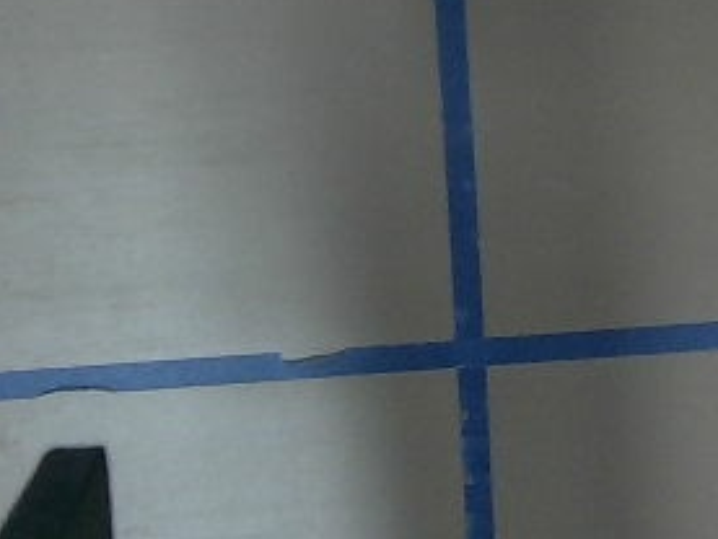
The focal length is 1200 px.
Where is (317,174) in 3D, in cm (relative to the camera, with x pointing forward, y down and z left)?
(38.8, -3.1, 1.3)

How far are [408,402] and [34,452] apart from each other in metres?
0.125

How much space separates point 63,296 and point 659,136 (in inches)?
7.92

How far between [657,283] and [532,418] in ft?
0.200

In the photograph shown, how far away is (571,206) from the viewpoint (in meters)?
0.391

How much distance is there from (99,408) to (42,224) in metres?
0.064

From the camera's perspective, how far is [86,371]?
399mm

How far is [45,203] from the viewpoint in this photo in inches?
15.28

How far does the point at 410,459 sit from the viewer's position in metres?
0.407

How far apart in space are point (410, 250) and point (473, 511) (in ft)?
0.302

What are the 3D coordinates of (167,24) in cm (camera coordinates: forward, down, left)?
(37.7, -7.8, 6.1)

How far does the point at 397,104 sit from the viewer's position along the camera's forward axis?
383 mm

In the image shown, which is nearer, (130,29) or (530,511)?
(130,29)

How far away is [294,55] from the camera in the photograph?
380 millimetres

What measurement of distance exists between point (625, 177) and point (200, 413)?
0.160m

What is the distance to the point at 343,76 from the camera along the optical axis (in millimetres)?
381

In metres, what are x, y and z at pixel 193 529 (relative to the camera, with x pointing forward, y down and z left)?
(0.411, 0.087, 0.055)

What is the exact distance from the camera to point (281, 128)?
384 mm

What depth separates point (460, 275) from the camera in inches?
15.55
